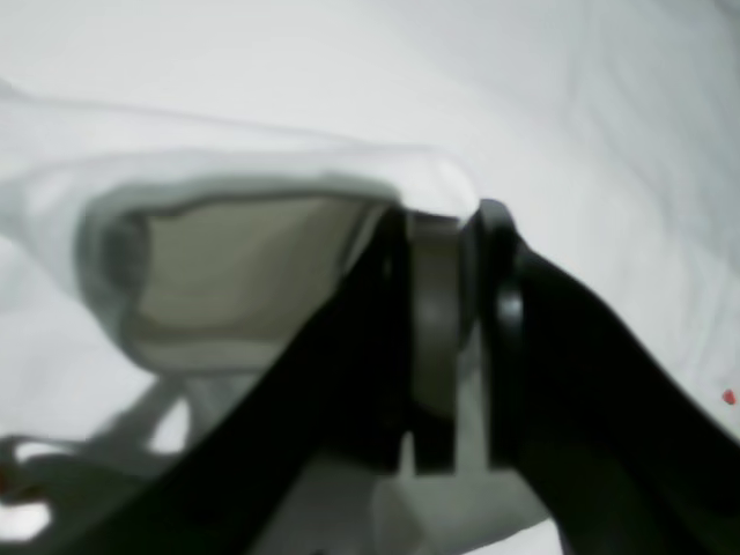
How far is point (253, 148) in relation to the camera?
9.24 inches

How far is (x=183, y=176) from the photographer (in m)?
0.219

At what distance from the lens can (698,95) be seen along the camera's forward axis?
326 mm

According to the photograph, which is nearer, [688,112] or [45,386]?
[45,386]

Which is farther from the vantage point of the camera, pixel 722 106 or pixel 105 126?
pixel 722 106

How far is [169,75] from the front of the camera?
236 millimetres

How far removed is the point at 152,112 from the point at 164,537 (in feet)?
0.647

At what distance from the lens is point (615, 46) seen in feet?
1.034

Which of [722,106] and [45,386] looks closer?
[45,386]

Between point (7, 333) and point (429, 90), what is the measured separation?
177 mm

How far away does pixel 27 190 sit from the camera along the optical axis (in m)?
0.211

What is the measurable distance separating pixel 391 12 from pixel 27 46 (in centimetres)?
13.7

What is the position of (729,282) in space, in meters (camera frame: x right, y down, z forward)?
(0.184, 0.003, 0.303)

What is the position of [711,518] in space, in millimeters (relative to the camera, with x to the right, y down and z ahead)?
(30, 21, 52)

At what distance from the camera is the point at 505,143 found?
0.913 ft

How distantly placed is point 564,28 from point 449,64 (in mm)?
75

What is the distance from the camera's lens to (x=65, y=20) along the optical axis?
0.752 ft

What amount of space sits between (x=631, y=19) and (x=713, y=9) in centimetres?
6.8

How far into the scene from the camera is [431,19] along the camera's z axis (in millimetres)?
280

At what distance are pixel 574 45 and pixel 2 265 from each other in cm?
25.9

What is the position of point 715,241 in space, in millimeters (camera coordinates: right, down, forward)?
(178, -19, 306)
